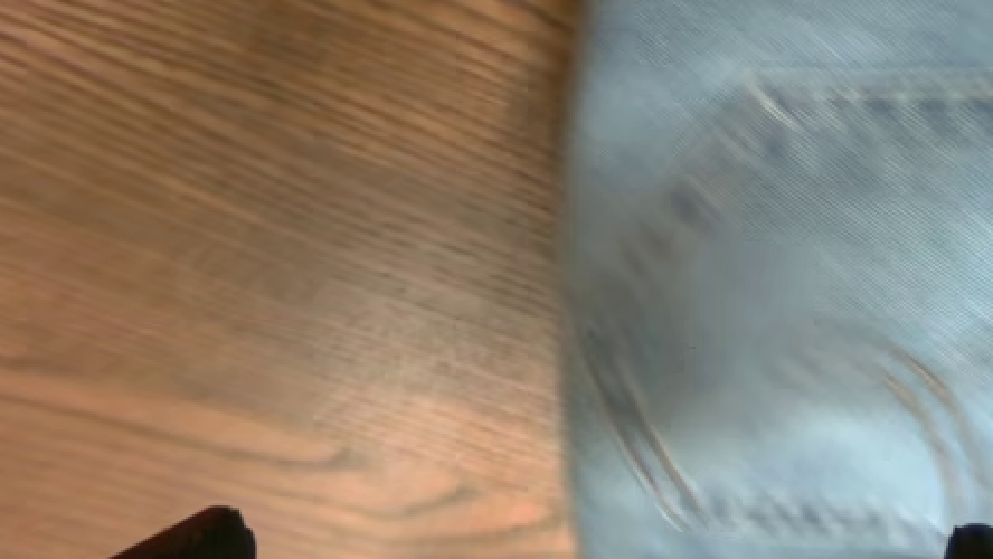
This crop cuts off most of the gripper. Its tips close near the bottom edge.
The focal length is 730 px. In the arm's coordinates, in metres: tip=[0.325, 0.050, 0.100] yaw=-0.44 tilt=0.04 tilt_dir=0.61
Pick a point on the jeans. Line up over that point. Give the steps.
Jeans: at (940, 242)
Going straight down, the gripper lands at: (592, 248)
Error right in the image ≈ 0.094 m
Error up in the image ≈ 0.003 m
Image right, in the arm's axes = (cos(yaw), sin(yaw)) = (cos(-0.44), sin(-0.44)) = (0.905, -0.426)
Image up, in the arm's axes = (-sin(yaw), cos(yaw)) = (0.426, 0.905)
Move = error right × image right + error up × image up = 0.094 × (0.905, -0.426) + 0.003 × (0.426, 0.905) = (0.086, -0.037) m
New position = tip + move = (0.325, 0.050) + (0.086, -0.037) = (0.411, 0.013) m
Length of the move = √(0.086² + (-0.037)²) = 0.094 m
Lined up before moving (within 0.02 m)? 0.094 ≥ 0.02, so no
